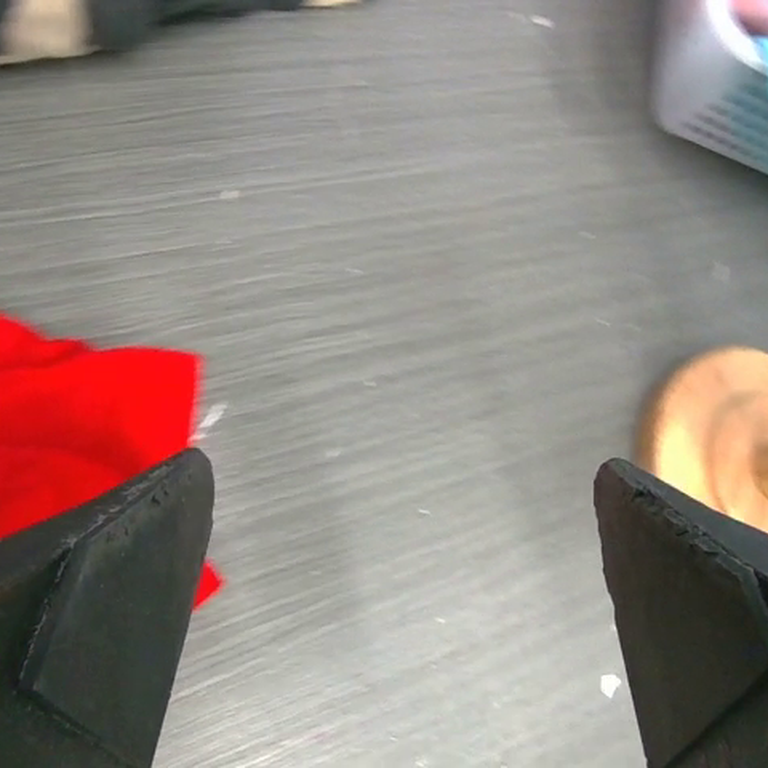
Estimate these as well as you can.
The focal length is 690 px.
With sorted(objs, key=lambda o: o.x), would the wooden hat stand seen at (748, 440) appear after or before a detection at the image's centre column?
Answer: after
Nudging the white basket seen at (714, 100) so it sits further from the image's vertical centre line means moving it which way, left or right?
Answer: right
